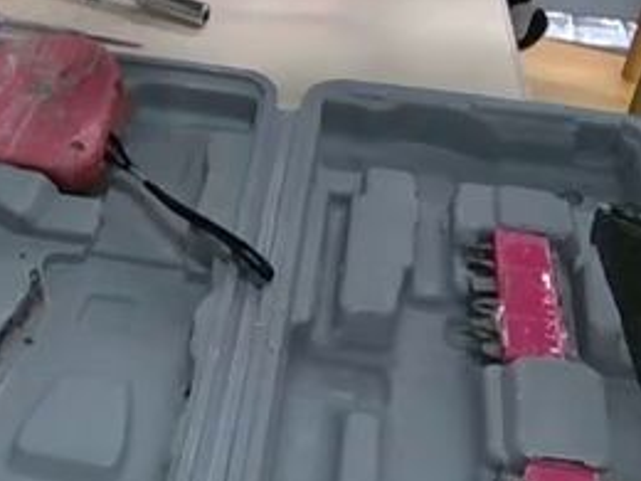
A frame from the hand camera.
Looking at this photo, what's the depth of the spot at (x=151, y=351) in inches? Just the number.
10.3
In terms of depth, which comes first from the camera: the spot at (x=417, y=55) or the spot at (x=72, y=233)?
spot at (x=72, y=233)
What's the depth of the spot at (x=358, y=198) in this frame in inches? Just the number.
12.1
In this image, is the spot at (x=156, y=139) over 7.1 inches away from the camera?
yes
How far away does the spot at (x=324, y=134) sit from the point where this was shot in inches? Just the number.
13.1
